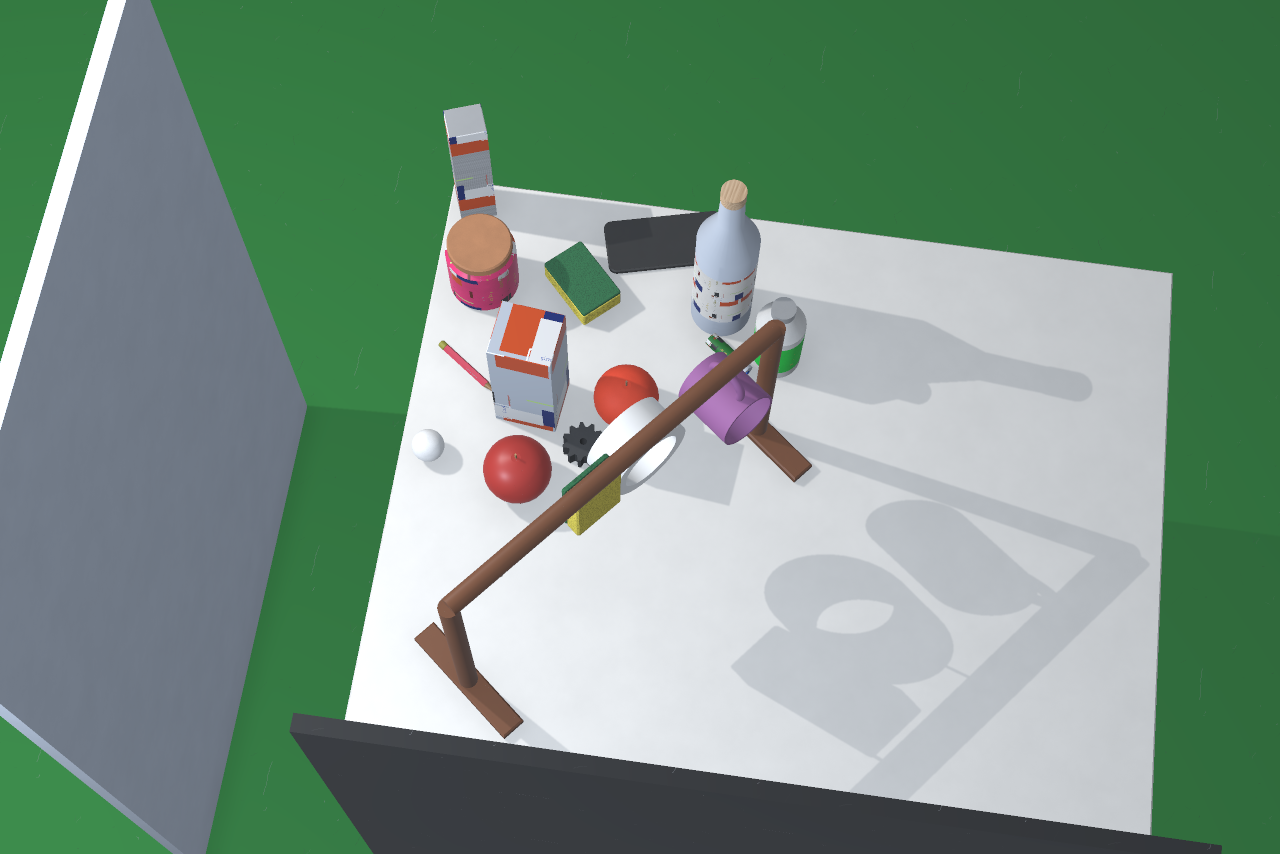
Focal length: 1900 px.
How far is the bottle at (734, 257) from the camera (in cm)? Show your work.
Physical span ≈ 7.4 cm
Edge pixels: (695, 254), (757, 260)
Span in the image = √((757 - 695)² + (260 - 254)²) = 62 px
Depth = focal length · physical span / span in the image = 1900 · 7.4 / 62 = 226.8 cm
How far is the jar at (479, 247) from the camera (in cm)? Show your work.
Physical span ≈ 12.3 cm
Edge pixels: (476, 214), (487, 309)
Span in the image = √((487 - 476)² + (309 - 214)²) = 96 px
Depth = focal length · physical span / span in the image = 1900 · 12.3 / 96 = 243.4 cm
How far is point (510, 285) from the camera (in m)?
2.368
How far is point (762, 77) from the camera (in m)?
3.581
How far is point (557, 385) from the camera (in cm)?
225.4
